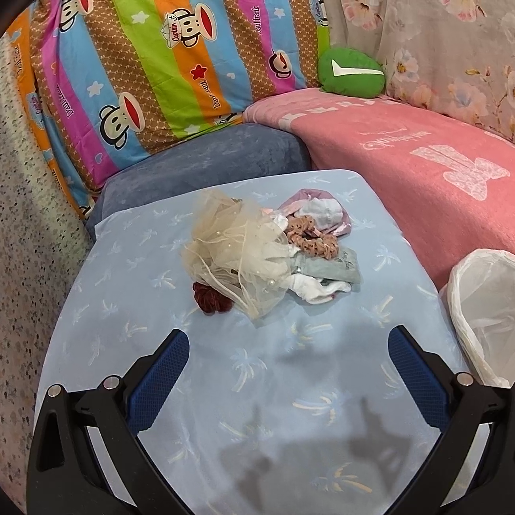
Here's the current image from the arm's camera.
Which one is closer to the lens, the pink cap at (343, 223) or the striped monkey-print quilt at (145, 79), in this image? The pink cap.
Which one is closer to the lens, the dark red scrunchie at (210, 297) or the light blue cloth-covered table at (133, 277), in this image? The dark red scrunchie.
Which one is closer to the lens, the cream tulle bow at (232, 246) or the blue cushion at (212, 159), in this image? The cream tulle bow.
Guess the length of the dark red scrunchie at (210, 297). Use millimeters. 52 mm.
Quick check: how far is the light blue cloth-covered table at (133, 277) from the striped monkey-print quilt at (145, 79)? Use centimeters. 77.5 cm.
